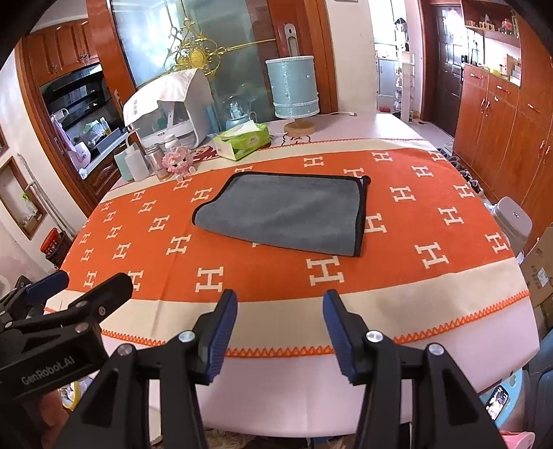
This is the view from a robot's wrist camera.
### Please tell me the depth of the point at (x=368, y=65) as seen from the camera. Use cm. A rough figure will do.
Roughly 58 cm.

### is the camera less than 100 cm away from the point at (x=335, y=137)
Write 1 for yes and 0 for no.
1

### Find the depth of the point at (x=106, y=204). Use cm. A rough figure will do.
Close to 60 cm.

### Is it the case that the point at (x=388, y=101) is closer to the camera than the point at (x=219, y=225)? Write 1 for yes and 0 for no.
0

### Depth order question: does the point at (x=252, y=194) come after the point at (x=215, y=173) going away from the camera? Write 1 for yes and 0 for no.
0

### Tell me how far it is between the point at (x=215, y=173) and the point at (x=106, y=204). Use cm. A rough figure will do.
About 46 cm apart.

